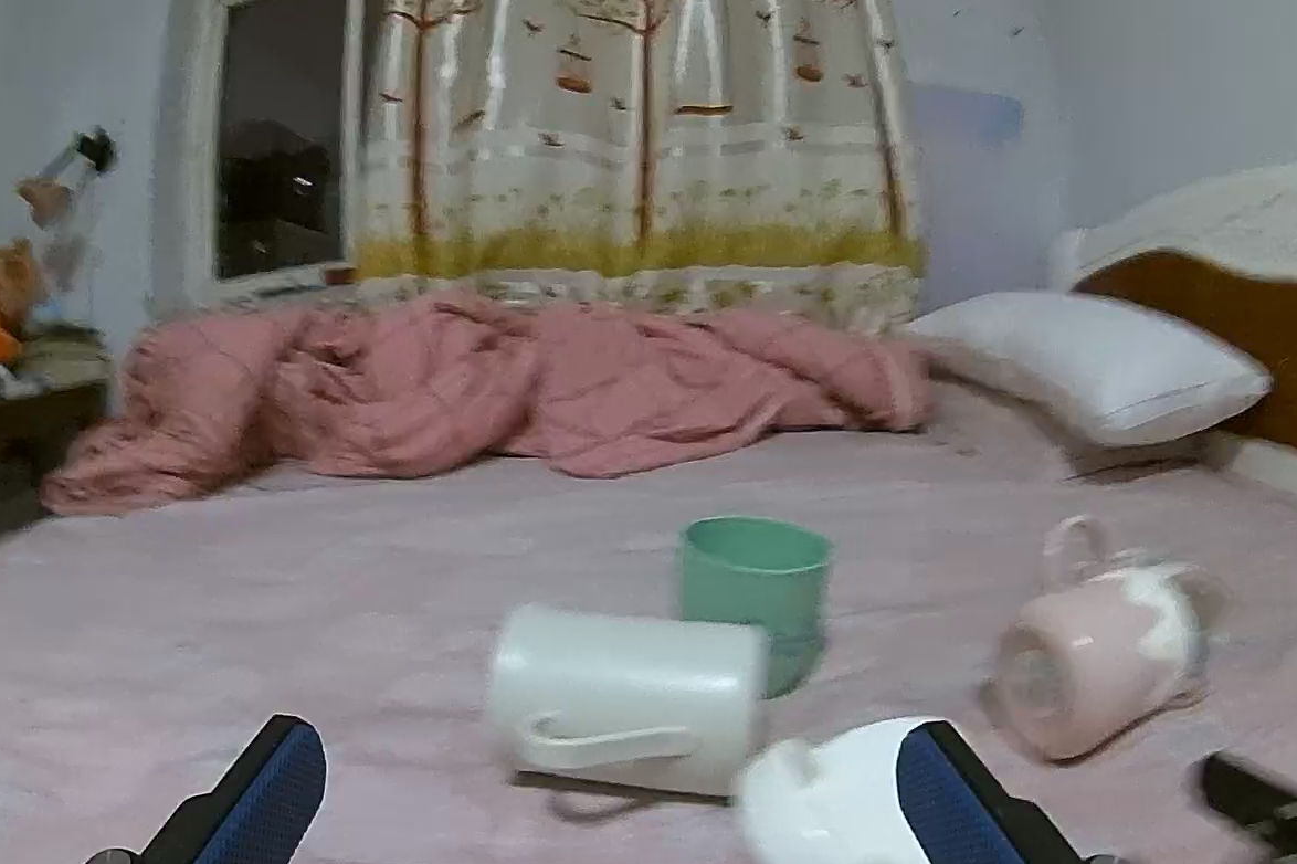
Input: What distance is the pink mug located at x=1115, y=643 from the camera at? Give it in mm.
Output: 250
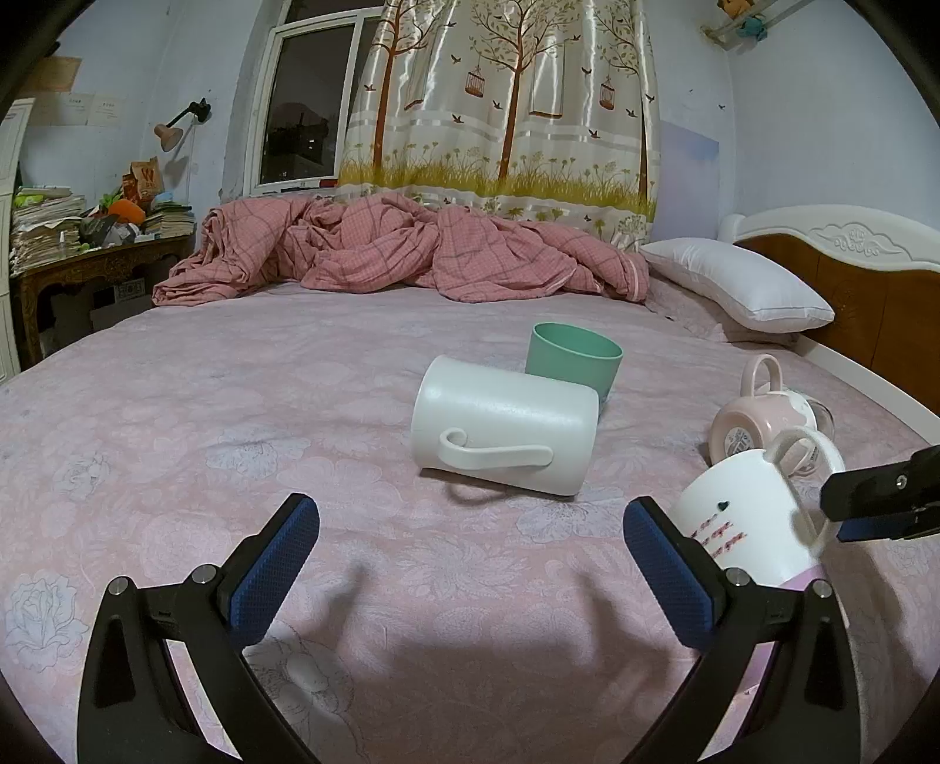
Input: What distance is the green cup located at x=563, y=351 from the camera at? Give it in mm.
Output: 299
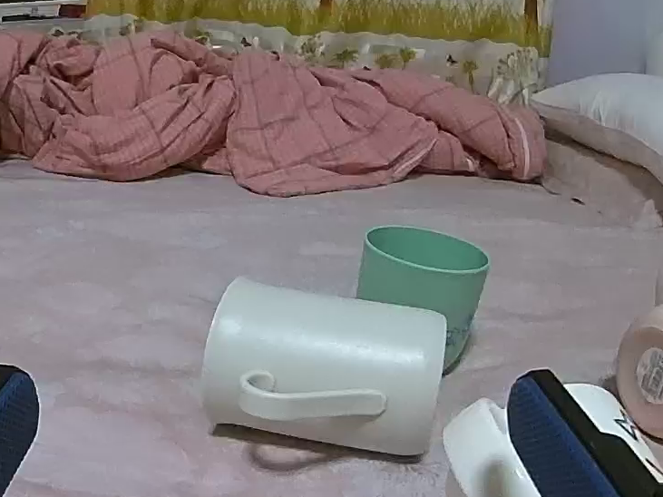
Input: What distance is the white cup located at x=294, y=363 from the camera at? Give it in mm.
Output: 249
